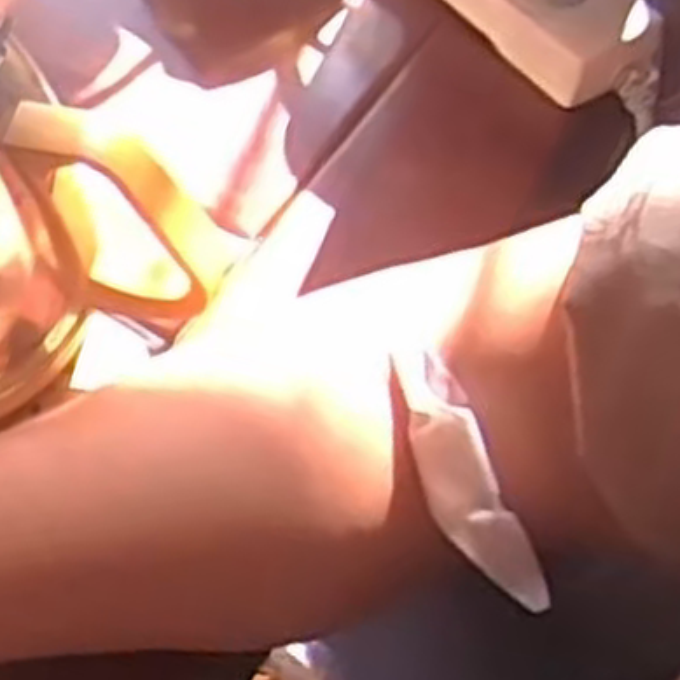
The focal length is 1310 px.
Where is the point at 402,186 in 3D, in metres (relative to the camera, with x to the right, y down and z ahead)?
(0.026, -0.064, 0.547)

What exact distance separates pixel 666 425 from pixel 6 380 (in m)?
0.228

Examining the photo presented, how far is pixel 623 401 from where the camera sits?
0.345 metres

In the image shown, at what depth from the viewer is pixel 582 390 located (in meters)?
0.349

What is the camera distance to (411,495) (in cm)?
39.3

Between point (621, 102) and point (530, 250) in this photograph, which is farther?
point (621, 102)

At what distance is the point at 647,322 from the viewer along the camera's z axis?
338mm

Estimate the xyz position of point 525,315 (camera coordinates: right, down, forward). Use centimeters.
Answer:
(5.2, -0.7, 37.8)

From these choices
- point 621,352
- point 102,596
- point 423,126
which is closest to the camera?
point 621,352

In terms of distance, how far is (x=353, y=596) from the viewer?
0.402m

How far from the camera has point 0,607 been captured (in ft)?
1.232

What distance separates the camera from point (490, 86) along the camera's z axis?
0.575 metres

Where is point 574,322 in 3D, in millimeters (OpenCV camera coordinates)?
(61, -5, 350)

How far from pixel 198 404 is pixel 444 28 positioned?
27.5 cm

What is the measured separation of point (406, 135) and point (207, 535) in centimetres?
23.6

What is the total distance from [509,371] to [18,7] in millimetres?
309

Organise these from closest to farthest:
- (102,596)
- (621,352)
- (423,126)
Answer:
(621,352) < (102,596) < (423,126)

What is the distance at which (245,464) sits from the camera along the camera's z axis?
38.5cm

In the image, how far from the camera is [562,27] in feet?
1.833

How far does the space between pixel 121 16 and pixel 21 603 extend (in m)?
0.306

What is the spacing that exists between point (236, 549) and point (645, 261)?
0.144 meters

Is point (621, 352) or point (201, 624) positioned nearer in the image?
point (621, 352)

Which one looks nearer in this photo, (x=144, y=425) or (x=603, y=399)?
(x=603, y=399)
